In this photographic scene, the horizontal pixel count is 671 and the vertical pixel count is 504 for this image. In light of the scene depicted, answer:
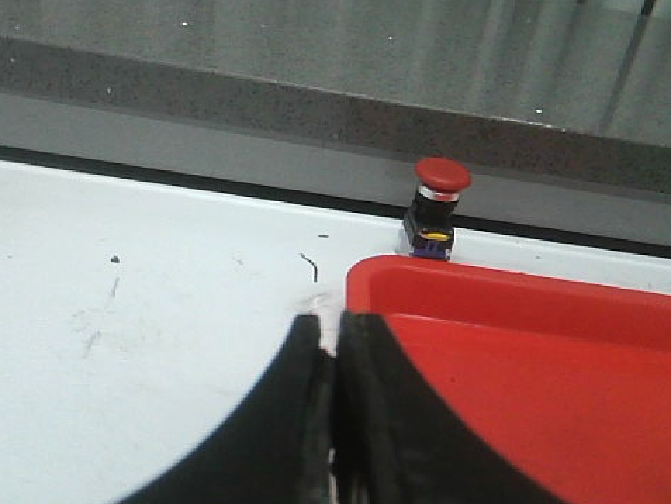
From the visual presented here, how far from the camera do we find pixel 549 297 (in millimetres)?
432

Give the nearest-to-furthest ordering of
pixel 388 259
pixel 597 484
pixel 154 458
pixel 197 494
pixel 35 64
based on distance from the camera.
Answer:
1. pixel 197 494
2. pixel 154 458
3. pixel 597 484
4. pixel 388 259
5. pixel 35 64

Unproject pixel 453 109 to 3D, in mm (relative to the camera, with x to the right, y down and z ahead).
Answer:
(89, -107, 511)

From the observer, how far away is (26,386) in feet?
1.103

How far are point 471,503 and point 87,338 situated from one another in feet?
1.099

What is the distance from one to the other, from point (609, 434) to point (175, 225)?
0.997 ft

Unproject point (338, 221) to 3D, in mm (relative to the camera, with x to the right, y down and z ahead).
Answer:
(2, -23, 533)

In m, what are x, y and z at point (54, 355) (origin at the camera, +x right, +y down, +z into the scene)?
(-0.142, 0.052, 0.357)

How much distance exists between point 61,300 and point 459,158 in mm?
298

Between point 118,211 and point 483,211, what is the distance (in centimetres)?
28.1

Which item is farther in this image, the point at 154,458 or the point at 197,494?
the point at 154,458

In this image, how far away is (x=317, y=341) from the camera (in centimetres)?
11.2

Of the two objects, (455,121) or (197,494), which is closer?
(197,494)

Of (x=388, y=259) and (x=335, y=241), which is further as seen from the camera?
(x=335, y=241)

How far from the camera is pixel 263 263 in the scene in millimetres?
464

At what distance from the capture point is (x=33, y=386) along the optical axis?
0.337m

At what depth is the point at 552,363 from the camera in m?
0.417

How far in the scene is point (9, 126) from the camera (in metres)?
0.521

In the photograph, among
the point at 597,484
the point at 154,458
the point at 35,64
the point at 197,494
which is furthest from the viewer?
the point at 35,64

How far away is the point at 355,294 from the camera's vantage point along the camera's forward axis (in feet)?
1.289

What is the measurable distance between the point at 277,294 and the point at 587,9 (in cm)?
85.3

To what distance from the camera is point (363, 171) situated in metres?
0.536

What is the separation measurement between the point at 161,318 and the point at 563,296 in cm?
24.3
